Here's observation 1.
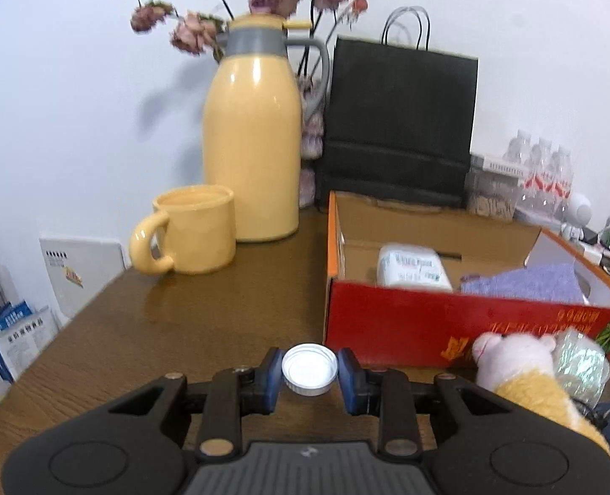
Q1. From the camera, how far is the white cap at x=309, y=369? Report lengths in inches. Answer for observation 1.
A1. 5.1 inches

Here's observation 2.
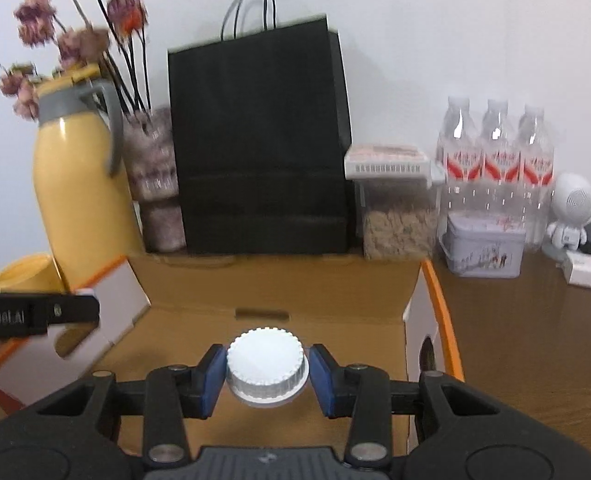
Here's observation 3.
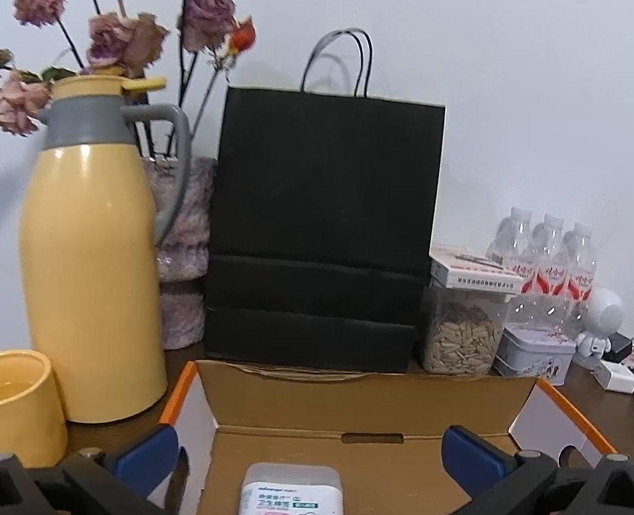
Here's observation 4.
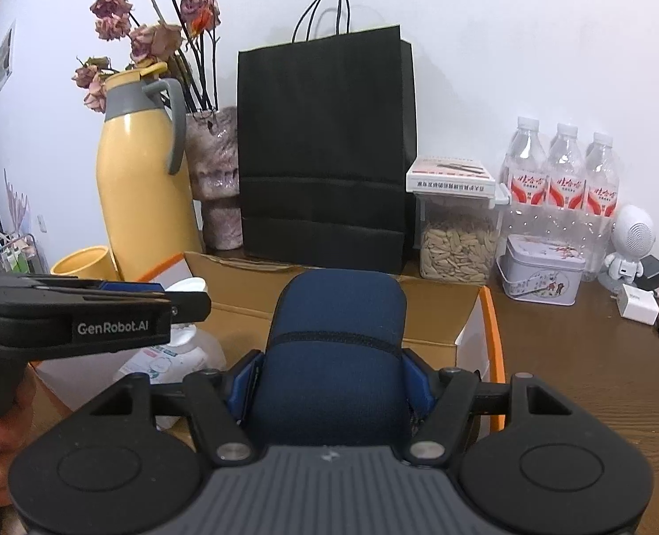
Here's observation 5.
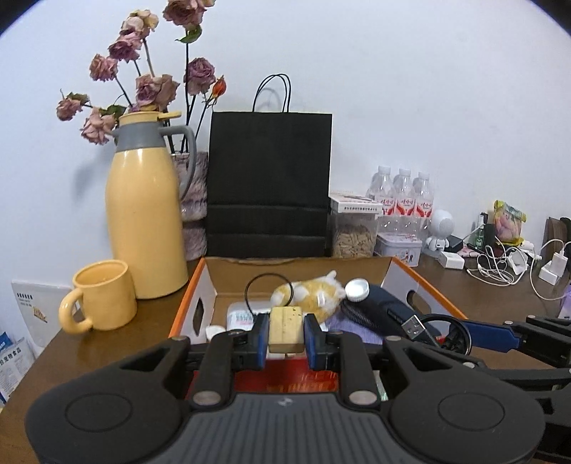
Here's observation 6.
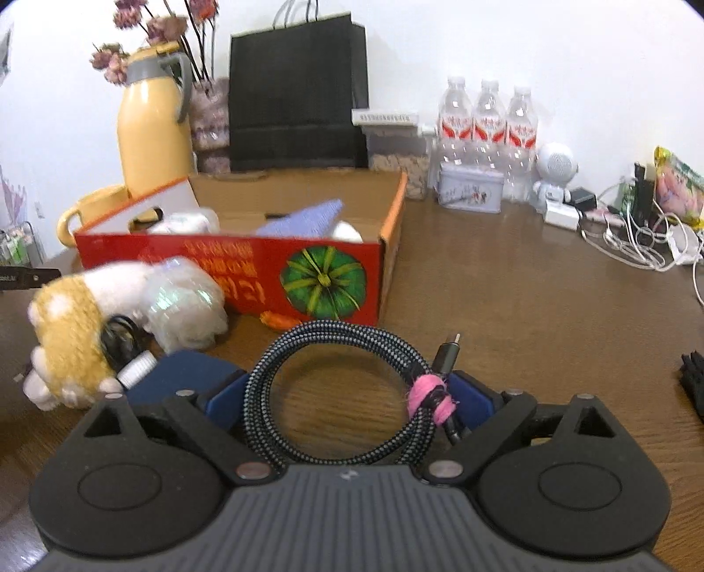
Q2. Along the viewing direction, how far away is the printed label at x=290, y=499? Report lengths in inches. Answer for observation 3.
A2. 8.1 inches

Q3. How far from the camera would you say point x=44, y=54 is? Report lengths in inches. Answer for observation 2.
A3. 22.4 inches

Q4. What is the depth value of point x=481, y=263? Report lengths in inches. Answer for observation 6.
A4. 12.8 inches

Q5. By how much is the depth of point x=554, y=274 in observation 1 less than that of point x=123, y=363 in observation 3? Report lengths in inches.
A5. 2.7 inches

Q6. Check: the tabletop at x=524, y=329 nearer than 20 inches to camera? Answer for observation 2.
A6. yes

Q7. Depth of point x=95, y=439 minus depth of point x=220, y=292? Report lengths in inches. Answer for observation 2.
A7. -12.1 inches

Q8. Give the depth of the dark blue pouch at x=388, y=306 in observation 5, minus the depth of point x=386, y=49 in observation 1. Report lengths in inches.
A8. -6.6 inches

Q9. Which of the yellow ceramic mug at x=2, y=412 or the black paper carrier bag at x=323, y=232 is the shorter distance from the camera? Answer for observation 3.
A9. the yellow ceramic mug

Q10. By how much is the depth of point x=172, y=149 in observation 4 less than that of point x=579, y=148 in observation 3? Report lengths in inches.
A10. 8.3 inches

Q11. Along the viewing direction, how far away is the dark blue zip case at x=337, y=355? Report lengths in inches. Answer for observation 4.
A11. 4.8 inches

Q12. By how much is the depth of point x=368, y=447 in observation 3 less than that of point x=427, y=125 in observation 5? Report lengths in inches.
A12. 10.4 inches

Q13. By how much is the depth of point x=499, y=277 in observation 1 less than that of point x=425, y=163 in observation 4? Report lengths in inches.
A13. 3.7 inches

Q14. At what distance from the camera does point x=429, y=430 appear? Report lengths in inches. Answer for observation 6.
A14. 4.3 inches

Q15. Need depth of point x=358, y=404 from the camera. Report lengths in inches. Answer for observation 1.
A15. 3.7 inches

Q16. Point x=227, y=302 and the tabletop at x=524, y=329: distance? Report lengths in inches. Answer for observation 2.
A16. 12.5 inches

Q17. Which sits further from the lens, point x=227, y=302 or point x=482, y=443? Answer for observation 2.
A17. point x=227, y=302

